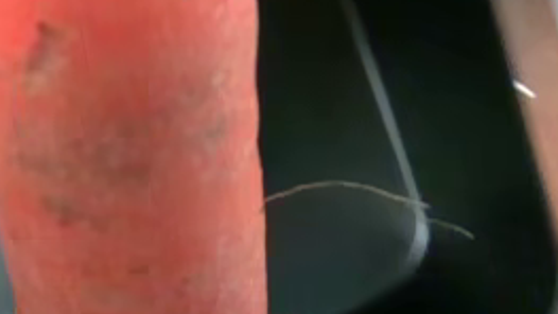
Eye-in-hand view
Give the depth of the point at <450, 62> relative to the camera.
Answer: Approximately 17.3 centimetres.
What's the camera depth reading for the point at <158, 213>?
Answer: Approximately 6.0 centimetres.
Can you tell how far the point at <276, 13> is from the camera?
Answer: Maybe 17.2 centimetres.
